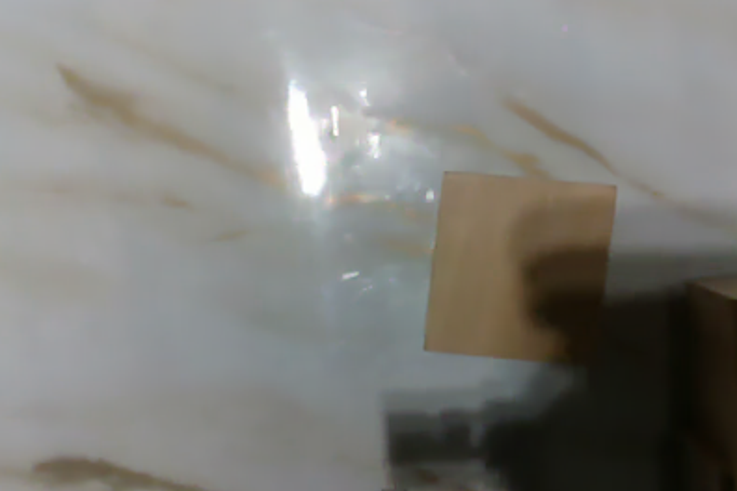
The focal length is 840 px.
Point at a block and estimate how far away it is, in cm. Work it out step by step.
Pixel: (520, 274)
Edge pixels: (511, 357), (529, 179)
Span in pixels = √((529 - 511)² + (357 - 179)²) = 179 px
Real span ≈ 5.8 cm
Distance = focal length · real span / span in pixels = 840 · 5.8 / 179 = 27.2 cm
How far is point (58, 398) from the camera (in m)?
0.337
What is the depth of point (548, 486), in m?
0.342
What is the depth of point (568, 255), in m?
0.273
